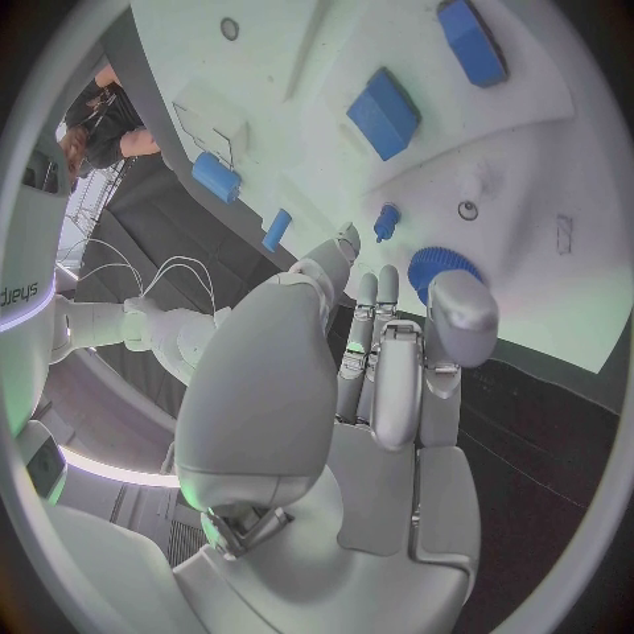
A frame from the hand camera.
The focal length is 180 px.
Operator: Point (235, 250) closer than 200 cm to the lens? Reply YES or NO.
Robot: YES
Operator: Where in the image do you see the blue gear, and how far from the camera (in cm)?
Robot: (427, 263), 11.5 cm
